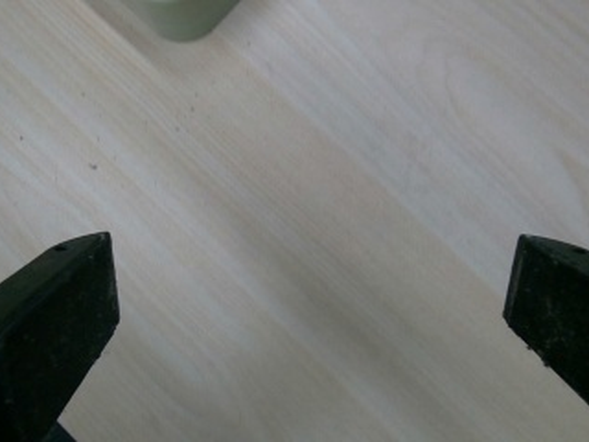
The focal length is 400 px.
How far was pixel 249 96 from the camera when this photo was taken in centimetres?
19.5

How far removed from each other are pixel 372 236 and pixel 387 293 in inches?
1.09

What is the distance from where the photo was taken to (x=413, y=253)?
0.191m

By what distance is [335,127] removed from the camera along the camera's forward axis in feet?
0.638

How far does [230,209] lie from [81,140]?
0.271 feet

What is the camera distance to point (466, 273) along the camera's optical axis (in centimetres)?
19.1

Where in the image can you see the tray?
(186,15)

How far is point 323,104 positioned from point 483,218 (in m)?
0.093

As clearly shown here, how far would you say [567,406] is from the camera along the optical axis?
7.41 inches

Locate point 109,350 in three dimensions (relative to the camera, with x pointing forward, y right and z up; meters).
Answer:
(0.188, -0.089, -0.063)

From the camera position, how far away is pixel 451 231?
0.192 metres

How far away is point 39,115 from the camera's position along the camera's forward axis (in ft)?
0.638

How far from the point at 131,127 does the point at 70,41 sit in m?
0.056

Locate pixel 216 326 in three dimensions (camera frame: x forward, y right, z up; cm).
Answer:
(18.9, -3.7, -5.0)

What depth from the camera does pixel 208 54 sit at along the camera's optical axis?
196mm
